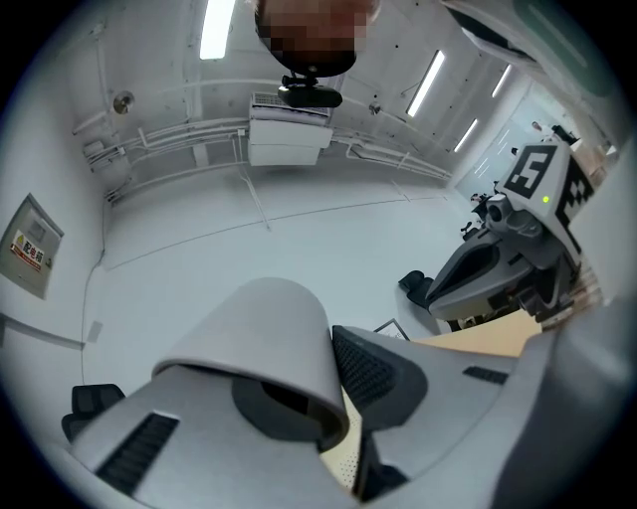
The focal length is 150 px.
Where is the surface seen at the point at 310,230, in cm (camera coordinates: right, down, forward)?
(-10.2, -24.3, 144.7)

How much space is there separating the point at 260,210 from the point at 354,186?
4.846 ft

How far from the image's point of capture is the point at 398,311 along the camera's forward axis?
4.057 feet

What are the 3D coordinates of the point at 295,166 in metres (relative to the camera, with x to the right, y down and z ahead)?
(-0.374, -1.311, 2.017)

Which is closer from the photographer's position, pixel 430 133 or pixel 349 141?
pixel 349 141

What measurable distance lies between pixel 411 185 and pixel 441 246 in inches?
69.35

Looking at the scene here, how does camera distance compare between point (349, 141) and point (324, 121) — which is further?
point (349, 141)

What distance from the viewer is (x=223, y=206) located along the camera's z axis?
1310mm

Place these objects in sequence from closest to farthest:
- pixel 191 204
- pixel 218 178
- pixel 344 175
pixel 191 204 → pixel 218 178 → pixel 344 175

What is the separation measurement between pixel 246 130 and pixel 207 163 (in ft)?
2.05

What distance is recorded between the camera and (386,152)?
2044mm

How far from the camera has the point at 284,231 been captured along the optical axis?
1.36m

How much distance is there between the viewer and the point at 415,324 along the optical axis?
1212mm

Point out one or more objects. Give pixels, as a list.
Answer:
- cup [262,336]

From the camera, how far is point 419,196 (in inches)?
109.95

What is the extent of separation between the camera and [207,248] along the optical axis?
41.78 inches

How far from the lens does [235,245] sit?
3.775 feet

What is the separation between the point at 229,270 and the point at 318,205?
45.37 inches
